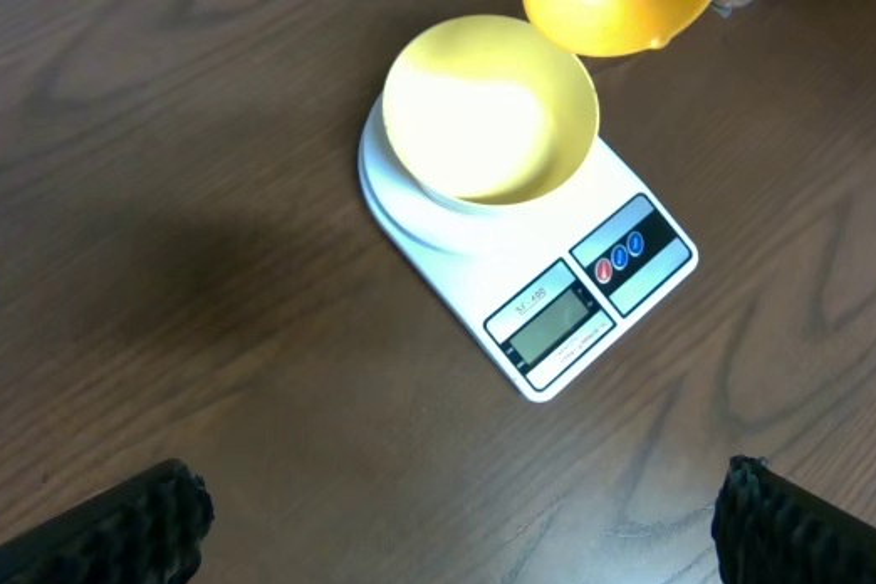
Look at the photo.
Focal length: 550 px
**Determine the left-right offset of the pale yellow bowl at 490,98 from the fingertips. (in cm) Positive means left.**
-1.5

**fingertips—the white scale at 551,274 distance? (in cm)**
25.9

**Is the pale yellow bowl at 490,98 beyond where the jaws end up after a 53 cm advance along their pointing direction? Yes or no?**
no

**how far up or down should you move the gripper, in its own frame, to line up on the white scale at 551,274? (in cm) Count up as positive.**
-6.3

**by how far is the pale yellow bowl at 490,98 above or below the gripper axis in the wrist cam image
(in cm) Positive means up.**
3.7

